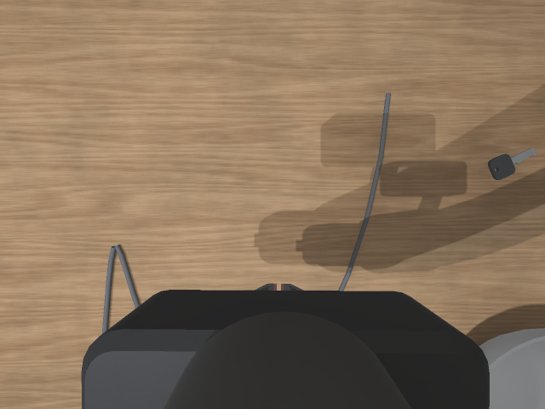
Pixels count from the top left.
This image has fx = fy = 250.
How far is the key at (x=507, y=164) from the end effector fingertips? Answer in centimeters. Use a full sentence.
Right now, the key at (x=507, y=164) is 26.6 cm from the gripper tips.
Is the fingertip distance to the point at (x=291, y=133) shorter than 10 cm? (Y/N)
N.
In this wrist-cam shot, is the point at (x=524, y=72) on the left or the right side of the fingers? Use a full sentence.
With the gripper as reference, the point at (x=524, y=72) sits to the right.
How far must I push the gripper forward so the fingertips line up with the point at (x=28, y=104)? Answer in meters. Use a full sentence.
Ignoring sideways offset, the point at (x=28, y=104) is ahead of the fingertips along the approach axis by 0.097 m.
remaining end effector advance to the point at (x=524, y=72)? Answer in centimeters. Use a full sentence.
For the fingertips to be even with the point at (x=524, y=72), the arm must advance 10.8 cm.
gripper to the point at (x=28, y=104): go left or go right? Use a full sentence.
Horizontally, the point at (x=28, y=104) is offset from the gripper to the left.
